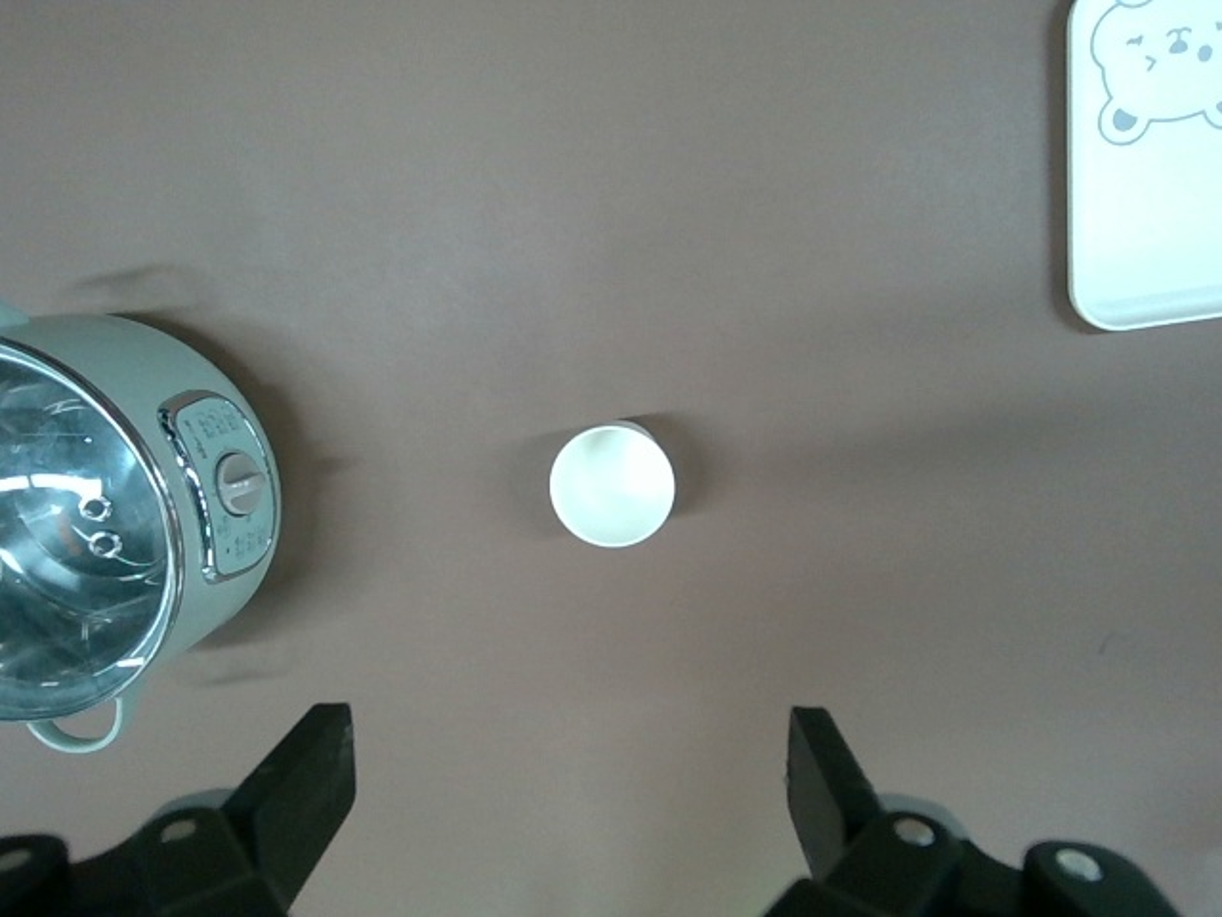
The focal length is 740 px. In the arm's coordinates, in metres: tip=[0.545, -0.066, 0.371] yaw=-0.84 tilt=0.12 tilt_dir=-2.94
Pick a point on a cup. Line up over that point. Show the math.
Cup: at (613, 476)
Where the gripper would land: (632, 462)
Error right in the picture ≈ -0.012 m
Error up in the picture ≈ -0.009 m
Picture right, in the arm's axes = (cos(yaw), sin(yaw)) = (cos(-0.84), sin(-0.84)) = (0.667, -0.745)
Picture up, in the arm's axes = (-sin(yaw), cos(yaw)) = (0.745, 0.667)
Move = error right · picture right + error up · picture up = -0.012 · (0.667, -0.745) + (-0.009) · (0.745, 0.667) = (-0.015, 0.003) m
Target = tip + move = (0.545, -0.066) + (-0.015, 0.003) = (0.530, -0.063) m
Distance to move = √((-0.015)² + 0.003²) = 0.015 m
Lined up before moving (within 0.02 m)? 0.015 < 0.02, so yes
